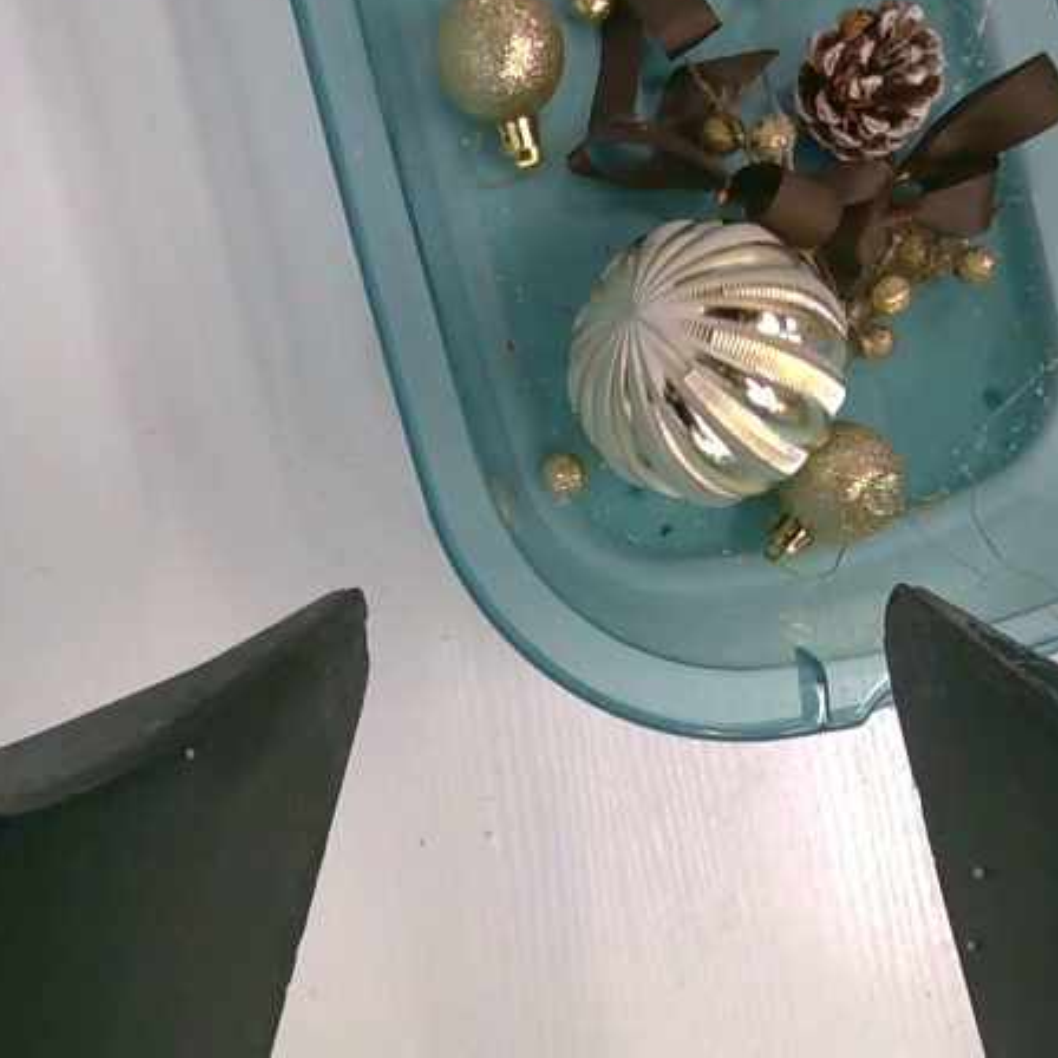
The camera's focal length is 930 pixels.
Spin the picture a full turn in its own plane. Which side of the small gold bead @ column 976, row 260 is the ribbed silver-white ball on then, right or left?

left

If you walked around to the far side and faced the camera, would the small gold bead @ column 976, row 260 be on your right or left relative to the ribbed silver-white ball?

left

